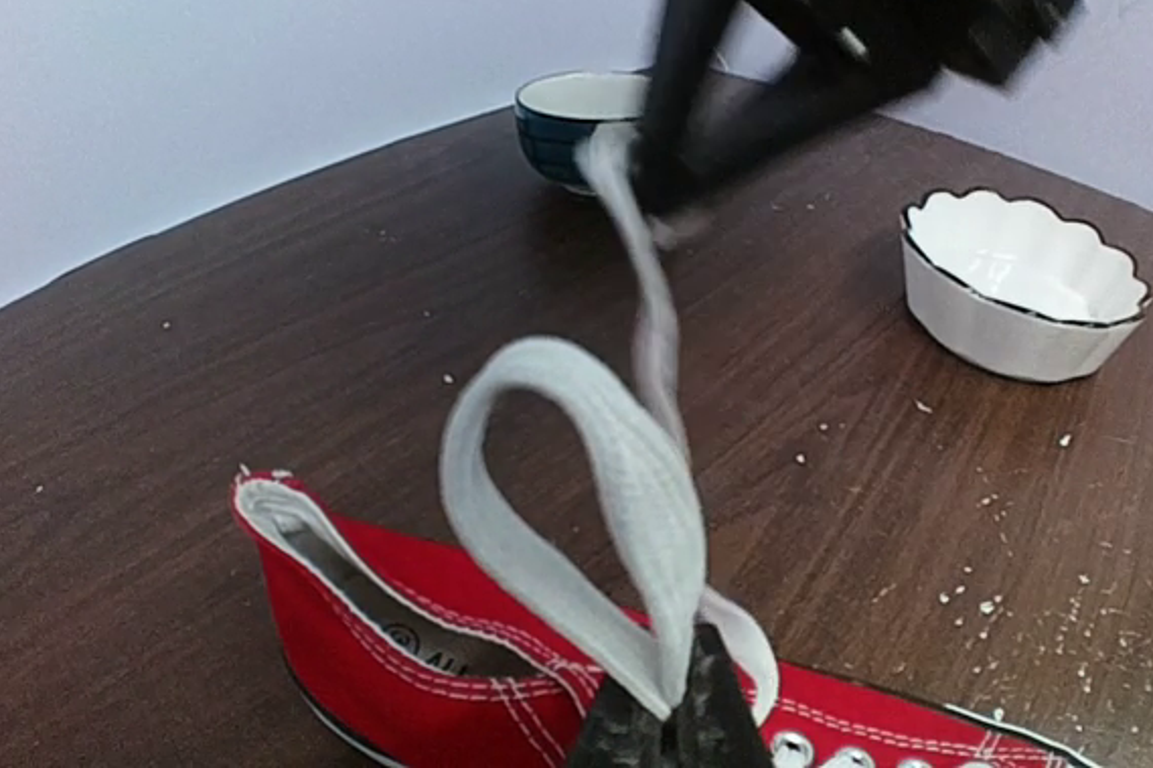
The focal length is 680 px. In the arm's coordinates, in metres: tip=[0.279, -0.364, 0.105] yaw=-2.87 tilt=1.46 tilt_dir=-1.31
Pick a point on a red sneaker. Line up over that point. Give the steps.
Red sneaker: pixel (412, 655)
Going straight down, the gripper lands: below the picture
Offset right in the picture ≈ -0.051 m
Offset up in the picture ≈ 0.011 m
Picture right, in the arm's axes = (cos(yaw), sin(yaw)) = (cos(-2.87), sin(-2.87)) = (-0.963, -0.268)
Picture up, in the arm's axes = (-sin(yaw), cos(yaw)) = (0.268, -0.963)
Move = offset right × picture right + offset up × picture up = -0.051 × (-0.963, -0.268) + 0.011 × (0.268, -0.963) = (0.052, 0.003) m
New position = tip + move = (0.279, -0.364) + (0.052, 0.003) = (0.331, -0.361) m
Length of the move = √(0.052² + 0.003²) = 0.052 m
Lined up already (within 0.02 m)? 0.052 ≥ 0.02, so no
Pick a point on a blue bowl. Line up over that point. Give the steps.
Blue bowl: pixel (584, 100)
Going straight down, the gripper lands: below the picture
Offset right in the picture ≈ -0.058 m
Offset up in the picture ≈ 0.421 m
Picture right, in the arm's axes = (cos(yaw), sin(yaw)) = (cos(-2.87), sin(-2.87)) = (-0.963, -0.268)
Picture up, in the arm's axes = (-sin(yaw), cos(yaw)) = (0.268, -0.963)
Move = offset right × picture right + offset up × picture up = -0.058 × (-0.963, -0.268) + 0.421 × (0.268, -0.963) = (0.169, -0.390) m
New position = tip + move = (0.279, -0.364) + (0.169, -0.390) = (0.448, -0.754) m
Length of the move = √(0.169² + (-0.390)²) = 0.425 m
Lined up already (within 0.02 m)? 0.425 ≥ 0.02, so no
